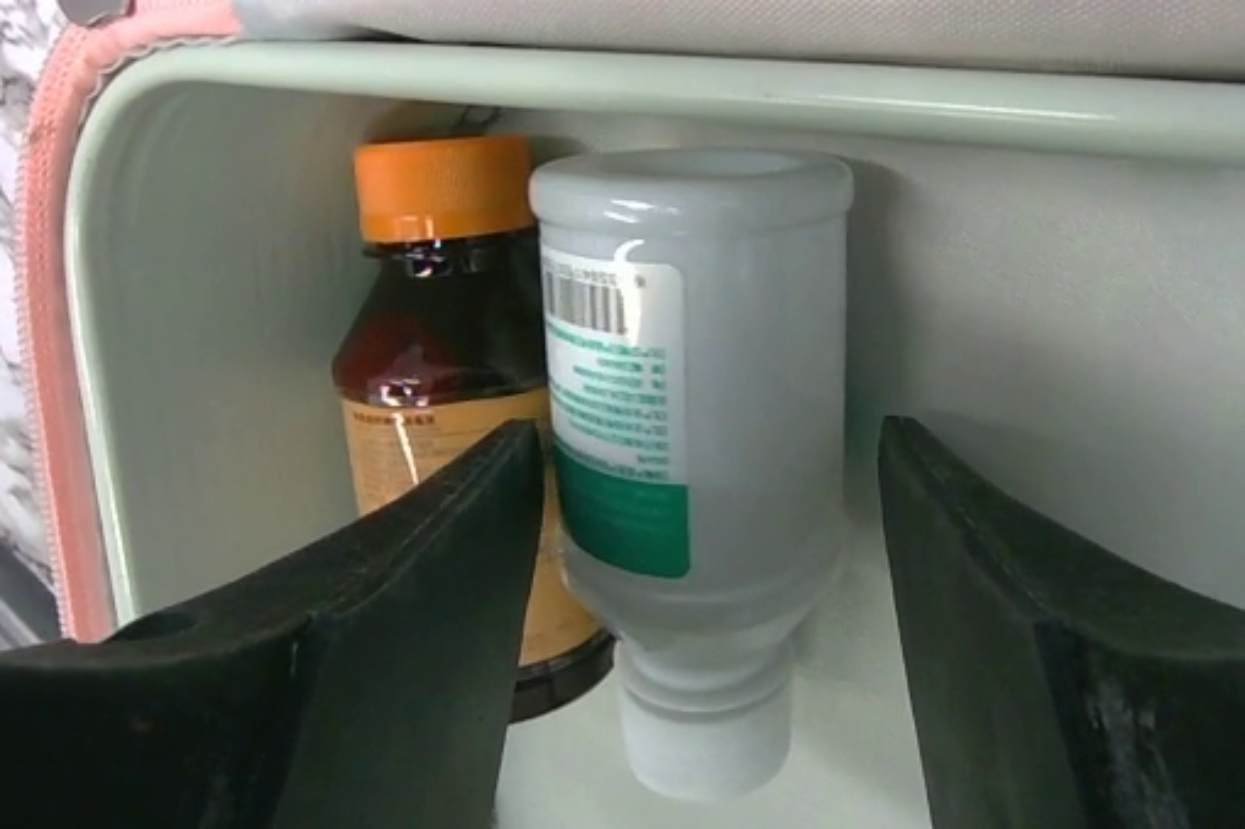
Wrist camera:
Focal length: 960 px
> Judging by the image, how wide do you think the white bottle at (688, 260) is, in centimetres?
About 4.1 centimetres across.
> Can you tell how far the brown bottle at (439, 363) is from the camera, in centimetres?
It's about 15.2 centimetres away.
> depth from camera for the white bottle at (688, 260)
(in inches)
Estimated at 4.7 inches.
